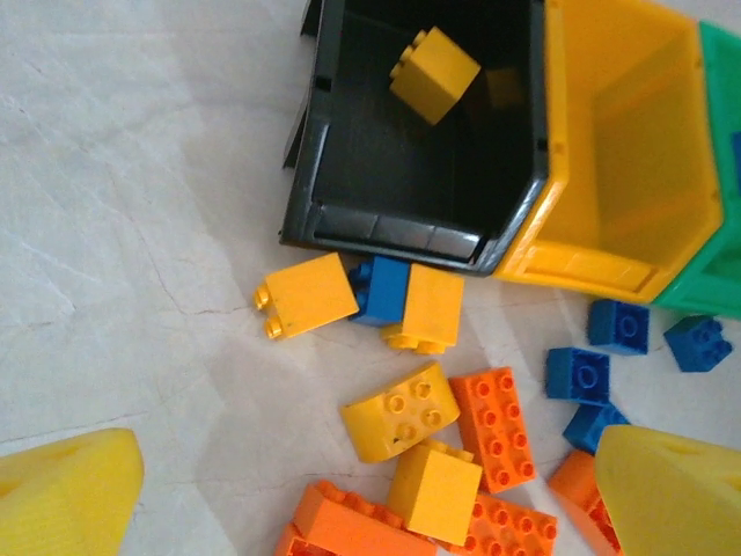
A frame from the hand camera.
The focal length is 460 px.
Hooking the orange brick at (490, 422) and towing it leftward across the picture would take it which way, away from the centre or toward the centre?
Toward the centre.
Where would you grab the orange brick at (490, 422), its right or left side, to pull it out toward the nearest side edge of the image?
Right.
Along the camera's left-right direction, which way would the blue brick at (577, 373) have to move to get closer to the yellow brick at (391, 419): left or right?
Left.
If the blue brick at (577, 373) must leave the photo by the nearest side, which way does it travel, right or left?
Right.
